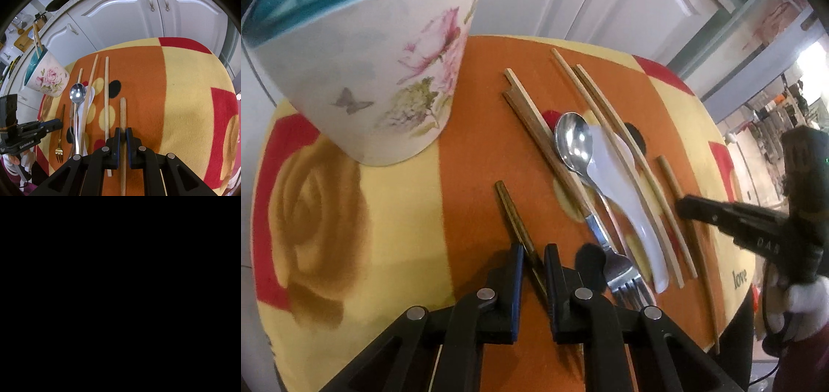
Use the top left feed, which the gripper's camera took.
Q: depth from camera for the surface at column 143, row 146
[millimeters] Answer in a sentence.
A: The distance from the camera to the surface at column 143, row 146 is 79 mm.
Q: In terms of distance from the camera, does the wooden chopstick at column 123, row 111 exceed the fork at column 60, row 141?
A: nope
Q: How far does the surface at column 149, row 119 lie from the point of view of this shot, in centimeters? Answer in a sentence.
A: The surface at column 149, row 119 has a depth from the camera of 12.2 cm.
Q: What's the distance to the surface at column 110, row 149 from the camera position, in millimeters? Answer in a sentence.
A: The estimated depth of the surface at column 110, row 149 from the camera is 77 mm.
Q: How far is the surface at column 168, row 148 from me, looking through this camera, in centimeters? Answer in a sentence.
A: The depth of the surface at column 168, row 148 is 9.9 cm.
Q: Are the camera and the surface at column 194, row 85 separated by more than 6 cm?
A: yep
